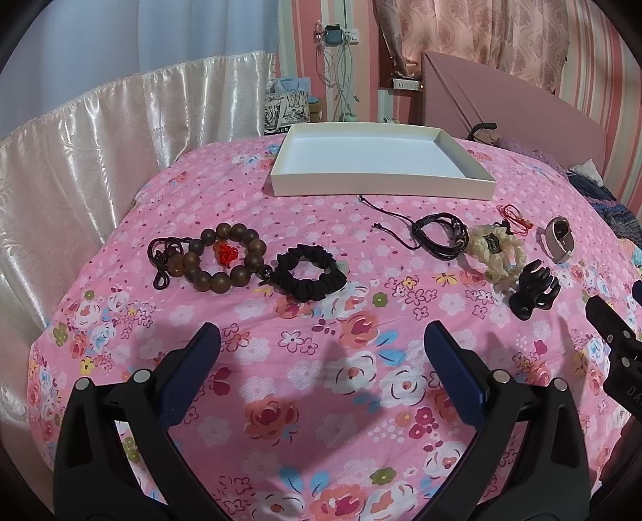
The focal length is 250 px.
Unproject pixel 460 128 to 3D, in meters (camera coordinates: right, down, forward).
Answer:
(0.794, -0.725, 1.107)

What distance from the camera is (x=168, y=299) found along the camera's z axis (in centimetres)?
21.5

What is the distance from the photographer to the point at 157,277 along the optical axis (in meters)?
0.234

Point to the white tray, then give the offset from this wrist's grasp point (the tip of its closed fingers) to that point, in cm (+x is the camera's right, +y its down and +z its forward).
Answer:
[381, 188], offset (8.2, -12.5, 18.7)

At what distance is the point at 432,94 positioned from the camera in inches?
40.09

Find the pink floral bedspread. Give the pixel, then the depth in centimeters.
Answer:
(321, 400), 15.2 centimeters

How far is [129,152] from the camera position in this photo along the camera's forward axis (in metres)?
0.326

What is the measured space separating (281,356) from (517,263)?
246mm

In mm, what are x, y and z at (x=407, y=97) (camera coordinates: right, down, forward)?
(499, -910, 1154)

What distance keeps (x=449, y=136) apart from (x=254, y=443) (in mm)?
575

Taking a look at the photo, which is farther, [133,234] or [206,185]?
[206,185]

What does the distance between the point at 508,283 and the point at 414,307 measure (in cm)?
11.3

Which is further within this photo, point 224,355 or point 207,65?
point 207,65

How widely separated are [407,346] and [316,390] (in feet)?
0.252

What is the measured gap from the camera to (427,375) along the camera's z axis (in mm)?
156

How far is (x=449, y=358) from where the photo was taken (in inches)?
3.25

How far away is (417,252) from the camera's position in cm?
24.8

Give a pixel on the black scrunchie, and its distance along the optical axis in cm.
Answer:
(307, 272), 23.7 cm

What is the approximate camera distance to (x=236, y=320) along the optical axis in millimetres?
200

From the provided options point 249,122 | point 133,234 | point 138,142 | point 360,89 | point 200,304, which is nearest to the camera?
point 200,304
